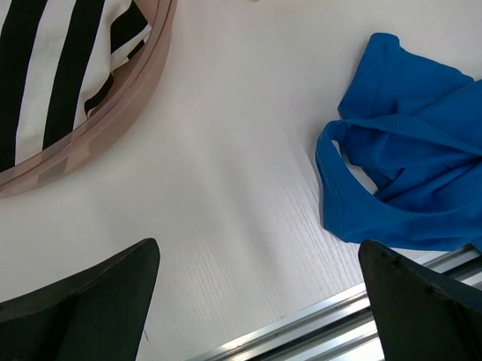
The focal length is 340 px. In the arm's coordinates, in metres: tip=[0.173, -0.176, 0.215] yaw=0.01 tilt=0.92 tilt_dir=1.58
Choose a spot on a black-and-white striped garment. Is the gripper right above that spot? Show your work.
Black-and-white striped garment: at (55, 43)
Spot straight below the gripper: (261, 234)
Offset right in the picture ≈ -0.167 m
Offset up in the picture ≈ 0.152 m
Picture right, in the arm's axes = (cos(yaw), sin(yaw)) = (cos(0.01), sin(0.01)) = (1.000, 0.010)
Picture up, in the arm's axes = (-sin(yaw), cos(yaw)) = (-0.010, 1.000)
Move = offset right · picture right + offset up · picture up = -0.167 · (1.000, 0.010) + 0.152 · (-0.010, 1.000) = (-0.169, 0.150) m
Target = tip + move = (0.173, -0.176) + (-0.169, 0.150) = (0.004, -0.026) m
Distance to move = √((-0.169)² + 0.150²) = 0.226 m
Lined up (within 0.02 m)? 0.226 ≥ 0.02, so no
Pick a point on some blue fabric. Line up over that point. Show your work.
Blue fabric: at (450, 144)
Spot straight below the gripper: (261, 234)
Offset right in the picture ≈ 0.169 m
Offset up in the picture ≈ 0.084 m
Picture right, in the arm's axes = (cos(yaw), sin(yaw)) = (cos(0.01), sin(0.01)) = (1.000, 0.010)
Picture up, in the arm's axes = (-sin(yaw), cos(yaw)) = (-0.010, 1.000)
Move = offset right · picture right + offset up · picture up = 0.169 · (1.000, 0.010) + 0.084 · (-0.010, 1.000) = (0.168, 0.086) m
Target = tip + move = (0.173, -0.176) + (0.168, 0.086) = (0.341, -0.090) m
Distance to move = √(0.168² + 0.086²) = 0.189 m
Lined up before moving (within 0.02 m)? 0.189 ≥ 0.02, so no
